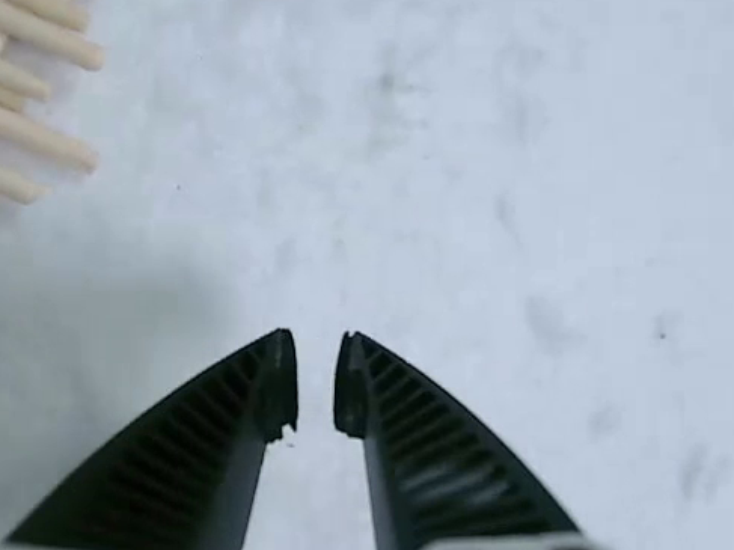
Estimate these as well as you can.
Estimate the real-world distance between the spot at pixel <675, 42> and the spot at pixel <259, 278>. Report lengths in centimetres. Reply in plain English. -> The spot at pixel <675, 42> and the spot at pixel <259, 278> are 18.6 cm apart.
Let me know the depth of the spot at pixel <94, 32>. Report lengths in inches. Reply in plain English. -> From the viewpoint of this photo, the spot at pixel <94, 32> is 6.4 in away.
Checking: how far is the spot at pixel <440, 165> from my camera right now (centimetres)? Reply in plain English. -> From the lens, the spot at pixel <440, 165> is about 20.6 cm away.
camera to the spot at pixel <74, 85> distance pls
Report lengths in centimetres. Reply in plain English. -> The spot at pixel <74, 85> sits 15.9 cm from the camera.
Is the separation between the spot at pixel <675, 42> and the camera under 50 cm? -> yes
